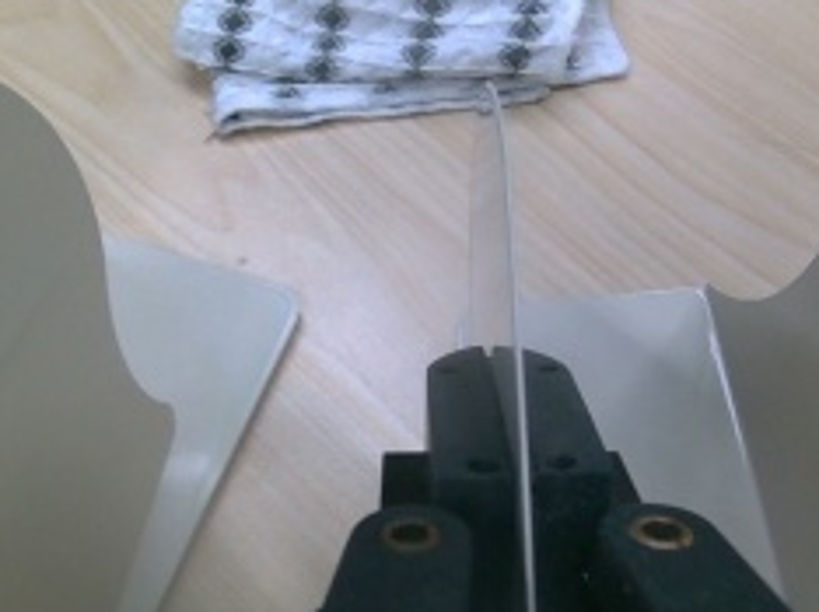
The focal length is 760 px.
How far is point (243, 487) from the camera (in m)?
0.234
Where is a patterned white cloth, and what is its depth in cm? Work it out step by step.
Position in the image: (351, 29)
Opposite edges: (176, 46), (608, 5)
Size in pixels = sqrt((608 - 176)**2 + (46 - 5)**2) = 434 px
True size ~ 16.7 cm
Distance from the camera = focal length * true size / size in pixels = 760 * 16.7 / 434 = 29.2 cm
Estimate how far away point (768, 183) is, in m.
0.273
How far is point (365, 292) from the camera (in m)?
0.259
